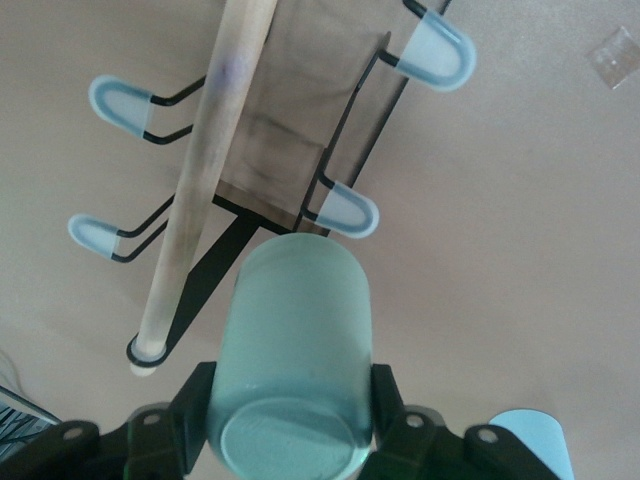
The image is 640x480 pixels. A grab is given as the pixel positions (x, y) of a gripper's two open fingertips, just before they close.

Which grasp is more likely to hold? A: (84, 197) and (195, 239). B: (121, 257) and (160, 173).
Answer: B

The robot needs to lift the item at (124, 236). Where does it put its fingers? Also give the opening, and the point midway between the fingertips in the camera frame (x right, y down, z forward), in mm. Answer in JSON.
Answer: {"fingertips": [[130, 265], [148, 167]], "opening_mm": 68, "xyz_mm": [-102, -12, 214]}

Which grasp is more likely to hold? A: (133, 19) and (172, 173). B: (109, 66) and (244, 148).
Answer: A

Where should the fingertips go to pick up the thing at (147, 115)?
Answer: [[152, 147], [196, 47]]

